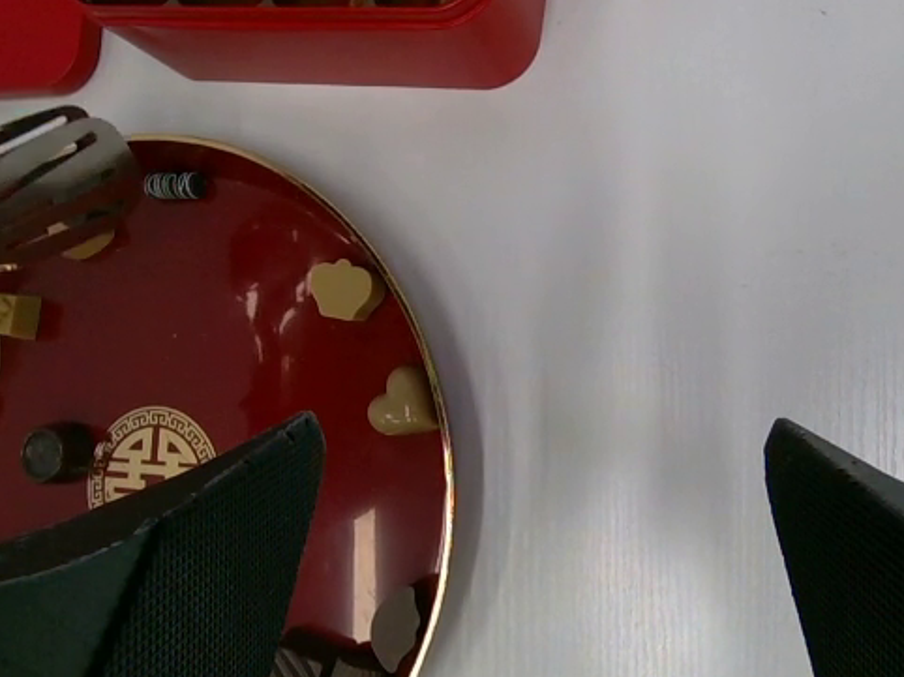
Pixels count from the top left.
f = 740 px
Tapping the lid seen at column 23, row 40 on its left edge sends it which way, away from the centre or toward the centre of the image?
Toward the centre.
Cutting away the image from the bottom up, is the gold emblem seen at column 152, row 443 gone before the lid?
Yes.
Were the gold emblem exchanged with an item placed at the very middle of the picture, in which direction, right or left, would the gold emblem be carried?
Right.
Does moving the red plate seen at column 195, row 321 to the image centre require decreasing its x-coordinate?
No.
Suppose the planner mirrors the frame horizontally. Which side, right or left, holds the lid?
Right.
